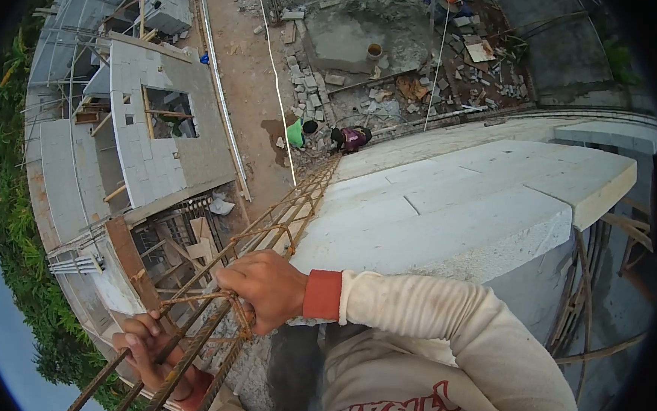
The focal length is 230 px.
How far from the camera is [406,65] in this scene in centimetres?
434.7

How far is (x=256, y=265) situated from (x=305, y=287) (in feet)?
0.23

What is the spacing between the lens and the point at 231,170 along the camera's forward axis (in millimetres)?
5171

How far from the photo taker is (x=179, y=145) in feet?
11.95

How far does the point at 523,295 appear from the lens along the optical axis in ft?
4.89

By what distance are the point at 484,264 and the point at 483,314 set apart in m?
0.12

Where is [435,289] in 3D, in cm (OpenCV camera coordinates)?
(14.0, 10.8, 26.3)

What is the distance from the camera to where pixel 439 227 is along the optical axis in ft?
1.33

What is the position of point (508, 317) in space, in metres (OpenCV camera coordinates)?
(0.210, 0.126, 0.182)

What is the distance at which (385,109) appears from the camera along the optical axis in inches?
192.59

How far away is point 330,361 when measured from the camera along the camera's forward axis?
0.50 metres

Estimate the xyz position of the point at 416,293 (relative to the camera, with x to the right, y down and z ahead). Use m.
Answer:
(0.115, 0.113, 0.268)

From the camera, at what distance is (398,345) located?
0.42 m

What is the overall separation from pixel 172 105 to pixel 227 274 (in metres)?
6.89

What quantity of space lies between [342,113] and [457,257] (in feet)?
17.07

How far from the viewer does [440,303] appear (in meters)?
0.25

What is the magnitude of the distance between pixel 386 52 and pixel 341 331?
577.2cm
